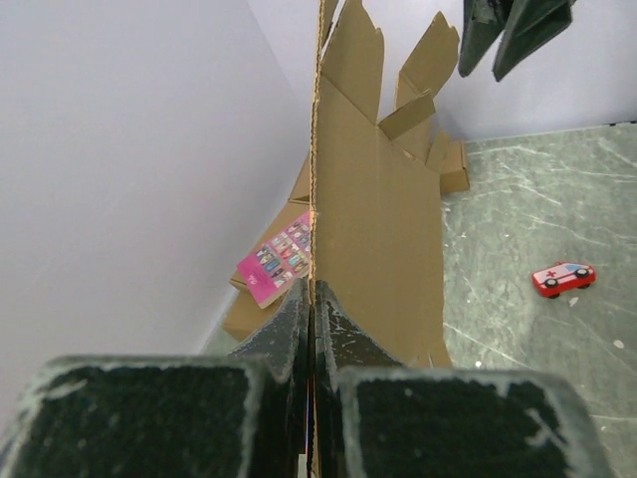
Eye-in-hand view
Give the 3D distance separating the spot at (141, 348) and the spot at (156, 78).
Straight line: 45.7 cm.
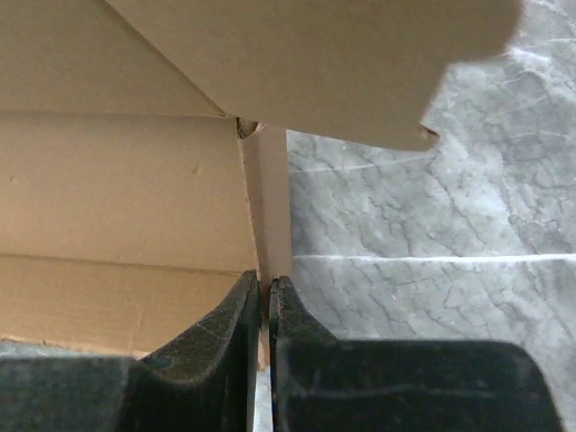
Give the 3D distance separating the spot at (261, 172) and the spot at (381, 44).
Straight line: 5.3 cm.
